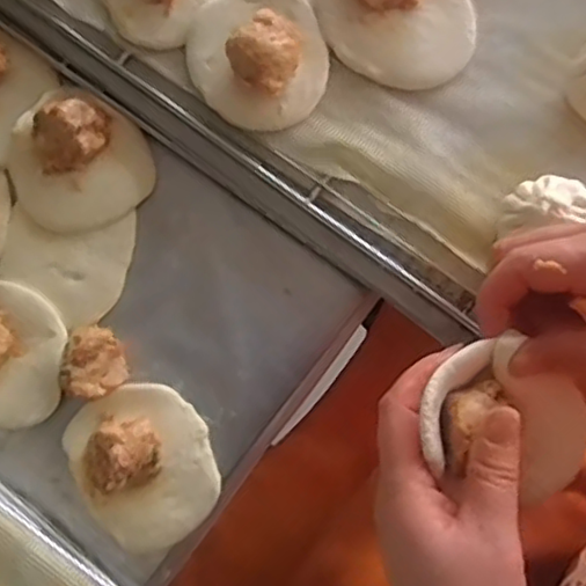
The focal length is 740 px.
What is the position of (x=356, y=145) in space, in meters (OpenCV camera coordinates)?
(0.038, -0.090, 0.451)

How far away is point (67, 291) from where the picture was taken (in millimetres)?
460

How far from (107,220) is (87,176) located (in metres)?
0.031

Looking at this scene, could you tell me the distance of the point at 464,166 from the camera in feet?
1.486

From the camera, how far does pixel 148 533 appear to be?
442mm

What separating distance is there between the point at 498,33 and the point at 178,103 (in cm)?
20.7

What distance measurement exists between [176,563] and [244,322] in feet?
0.509

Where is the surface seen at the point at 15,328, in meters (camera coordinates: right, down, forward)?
(-0.173, 0.022, 0.460)

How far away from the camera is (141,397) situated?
0.453m

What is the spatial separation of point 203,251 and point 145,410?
0.342 ft

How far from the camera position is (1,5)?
0.473 meters

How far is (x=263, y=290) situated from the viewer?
47.3 cm

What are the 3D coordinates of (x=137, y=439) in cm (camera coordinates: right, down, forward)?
(-9.0, 8.4, 42.8)

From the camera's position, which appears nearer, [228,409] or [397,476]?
[397,476]

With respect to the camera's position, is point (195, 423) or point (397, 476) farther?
point (195, 423)

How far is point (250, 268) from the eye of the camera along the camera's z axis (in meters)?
0.472

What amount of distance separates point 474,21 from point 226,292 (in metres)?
0.232

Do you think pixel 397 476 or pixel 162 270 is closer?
pixel 397 476

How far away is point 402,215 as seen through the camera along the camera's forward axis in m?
0.448

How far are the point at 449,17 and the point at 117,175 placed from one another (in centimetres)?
23.3

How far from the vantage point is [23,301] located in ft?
1.496
